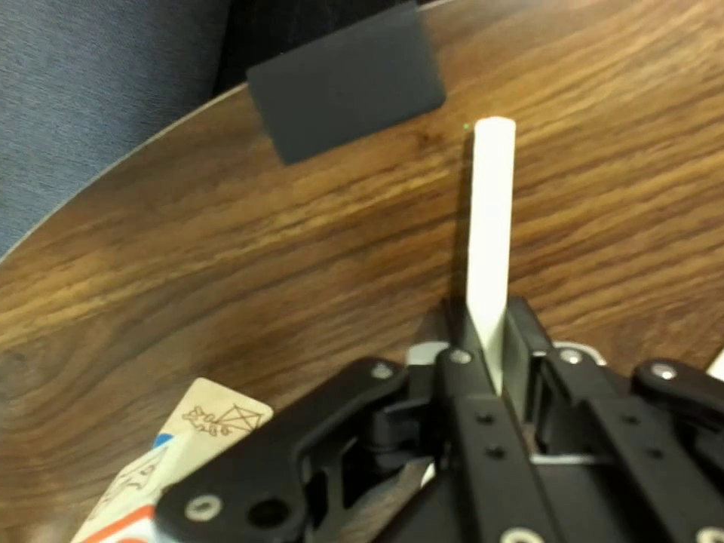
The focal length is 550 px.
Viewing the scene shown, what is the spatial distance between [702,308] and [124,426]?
198 millimetres

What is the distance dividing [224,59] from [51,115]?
39.6cm

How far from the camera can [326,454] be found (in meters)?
0.099

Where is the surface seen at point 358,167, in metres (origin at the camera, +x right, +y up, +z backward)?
(-0.001, 0.031, -0.162)

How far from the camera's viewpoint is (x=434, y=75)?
0.152 m

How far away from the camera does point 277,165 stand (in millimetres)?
164

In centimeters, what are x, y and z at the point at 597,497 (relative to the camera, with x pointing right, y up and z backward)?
(3.7, -3.6, -8.6)

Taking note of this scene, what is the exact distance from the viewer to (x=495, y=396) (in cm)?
10.3

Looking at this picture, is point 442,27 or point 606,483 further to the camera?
point 442,27

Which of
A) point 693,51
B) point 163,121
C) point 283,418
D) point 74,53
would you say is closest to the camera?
point 283,418

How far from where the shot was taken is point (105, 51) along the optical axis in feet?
2.491

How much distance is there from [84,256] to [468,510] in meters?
0.149

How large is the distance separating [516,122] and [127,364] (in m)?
0.147

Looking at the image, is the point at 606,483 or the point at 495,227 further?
the point at 495,227

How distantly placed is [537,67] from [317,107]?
0.202 ft

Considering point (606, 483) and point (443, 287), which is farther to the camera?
point (443, 287)

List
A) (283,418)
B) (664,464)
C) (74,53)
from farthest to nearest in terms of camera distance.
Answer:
(74,53) > (283,418) > (664,464)

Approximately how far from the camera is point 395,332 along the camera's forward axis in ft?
0.590

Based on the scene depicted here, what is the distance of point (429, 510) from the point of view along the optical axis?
84 millimetres

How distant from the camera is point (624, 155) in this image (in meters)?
0.157

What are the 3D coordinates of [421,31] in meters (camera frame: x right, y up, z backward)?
(0.016, 0.065, -0.148)

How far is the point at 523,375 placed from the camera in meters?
0.139
